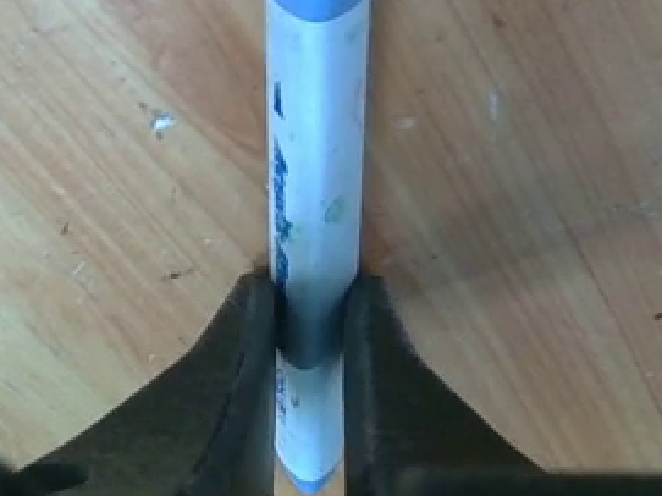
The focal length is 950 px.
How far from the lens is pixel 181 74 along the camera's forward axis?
0.416 feet

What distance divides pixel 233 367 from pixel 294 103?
1.31 inches

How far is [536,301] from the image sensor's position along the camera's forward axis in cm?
15.3

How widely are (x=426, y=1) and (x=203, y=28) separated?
0.03 meters

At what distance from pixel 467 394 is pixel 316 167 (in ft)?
0.21

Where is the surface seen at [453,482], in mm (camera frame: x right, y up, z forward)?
(4, -8, 34)

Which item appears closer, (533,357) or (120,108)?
(120,108)

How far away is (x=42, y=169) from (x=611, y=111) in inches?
3.19

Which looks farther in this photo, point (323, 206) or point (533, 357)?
point (533, 357)

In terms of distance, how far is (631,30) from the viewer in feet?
0.40

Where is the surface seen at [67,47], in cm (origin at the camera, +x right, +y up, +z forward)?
(-3.5, 2.6, 12.5)

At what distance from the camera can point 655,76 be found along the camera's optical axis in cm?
12.5

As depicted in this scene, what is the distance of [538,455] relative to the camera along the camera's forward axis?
0.18 m

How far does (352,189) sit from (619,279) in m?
0.05

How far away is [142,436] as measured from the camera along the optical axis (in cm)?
8.6

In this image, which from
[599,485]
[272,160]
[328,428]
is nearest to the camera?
[599,485]

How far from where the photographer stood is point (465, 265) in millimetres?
148

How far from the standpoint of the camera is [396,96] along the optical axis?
12.8cm

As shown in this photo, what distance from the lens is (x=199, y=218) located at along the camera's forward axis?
0.14m

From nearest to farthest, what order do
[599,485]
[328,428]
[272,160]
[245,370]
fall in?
[599,485] < [245,370] < [272,160] < [328,428]

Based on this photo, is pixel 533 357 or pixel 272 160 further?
pixel 533 357

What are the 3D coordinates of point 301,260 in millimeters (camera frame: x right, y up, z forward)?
(-4, -2, 133)

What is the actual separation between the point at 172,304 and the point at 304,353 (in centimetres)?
2.4
